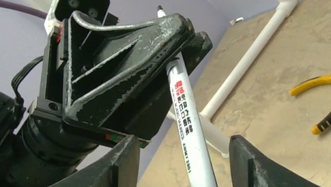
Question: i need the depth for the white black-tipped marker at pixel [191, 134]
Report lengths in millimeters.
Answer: 121mm

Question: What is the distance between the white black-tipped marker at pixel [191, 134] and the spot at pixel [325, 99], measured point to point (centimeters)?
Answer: 39.1cm

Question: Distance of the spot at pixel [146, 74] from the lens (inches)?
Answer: 6.2in

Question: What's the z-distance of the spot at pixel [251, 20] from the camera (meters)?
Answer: 0.818m

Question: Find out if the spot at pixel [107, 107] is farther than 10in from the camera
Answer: no

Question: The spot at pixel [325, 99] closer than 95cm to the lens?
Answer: yes

